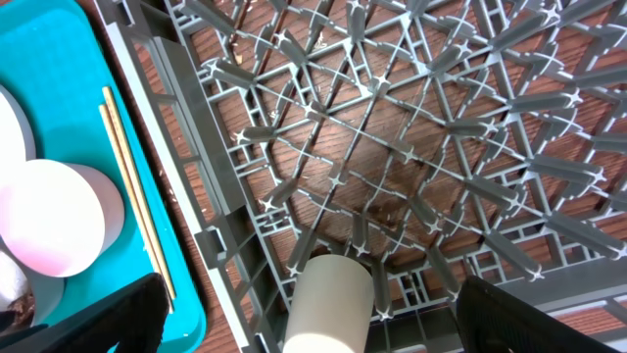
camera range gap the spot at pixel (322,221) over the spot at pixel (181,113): 60 mm.
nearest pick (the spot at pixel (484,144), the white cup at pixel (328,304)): The white cup at pixel (328,304).
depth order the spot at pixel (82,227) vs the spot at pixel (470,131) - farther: The spot at pixel (82,227).
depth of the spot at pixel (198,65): 311 mm.
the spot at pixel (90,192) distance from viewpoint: 309 mm.
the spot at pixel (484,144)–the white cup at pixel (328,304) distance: 196 mm.
